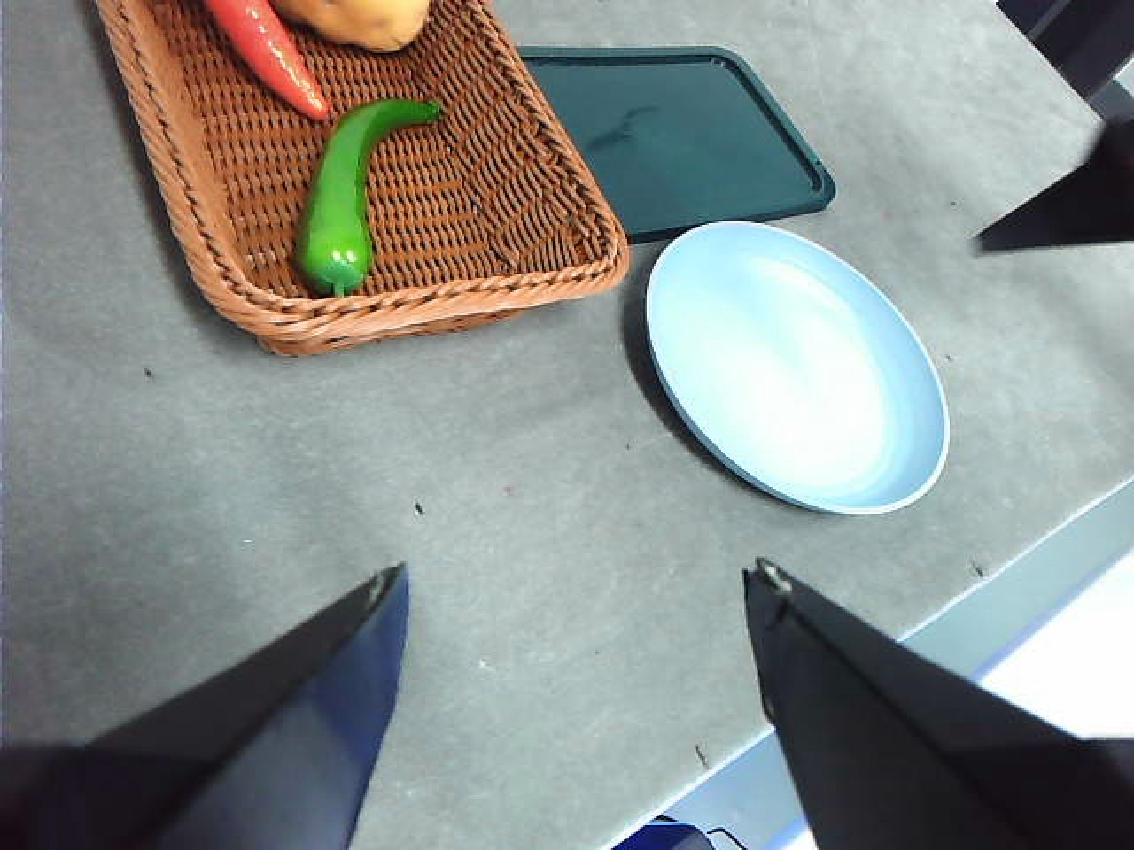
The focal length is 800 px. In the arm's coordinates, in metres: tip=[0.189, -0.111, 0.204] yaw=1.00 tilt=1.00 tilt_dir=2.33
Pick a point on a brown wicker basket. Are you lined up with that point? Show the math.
Brown wicker basket: at (493, 222)
Spot straight below the gripper: (385, 802)
Error right in the image ~ 0.014 m
Error up in the image ~ 0.280 m
Image right, in the arm's axes = (cos(yaw), sin(yaw)) = (cos(1.00), sin(1.00)) = (0.540, 0.841)
Image up, in the arm's axes = (-sin(yaw), cos(yaw)) = (-0.841, 0.540)
Move = error right * image right + error up * image up = 0.014 * (0.540, 0.841) + 0.280 * (-0.841, 0.540) = (-0.228, 0.163) m
Goal = tip + move = (0.189, -0.111) + (-0.228, 0.163) = (-0.039, 0.052) m
Length of the move = sqrt((-0.228)**2 + 0.163**2) = 0.280 m
Lined up (within 0.02 m)? 0.280 >= 0.02, so no
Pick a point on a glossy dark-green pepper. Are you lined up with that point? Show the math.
Glossy dark-green pepper: at (337, 248)
Spot straight below the gripper: (385, 802)
Error right in the image ~ -0.057 m
Error up in the image ~ 0.203 m
Image right, in the arm's axes = (cos(yaw), sin(yaw)) = (cos(1.00), sin(1.00)) = (0.540, 0.841)
Image up, in the arm's axes = (-sin(yaw), cos(yaw)) = (-0.841, 0.540)
Move = error right * image right + error up * image up = -0.057 * (0.540, 0.841) + 0.203 * (-0.841, 0.540) = (-0.202, 0.062) m
Goal = tip + move = (0.189, -0.111) + (-0.202, 0.062) = (-0.013, -0.049) m
Length of the move = sqrt((-0.202)**2 + 0.062**2) = 0.211 m
Lined up (within 0.02 m)? 0.211 >= 0.02, so no
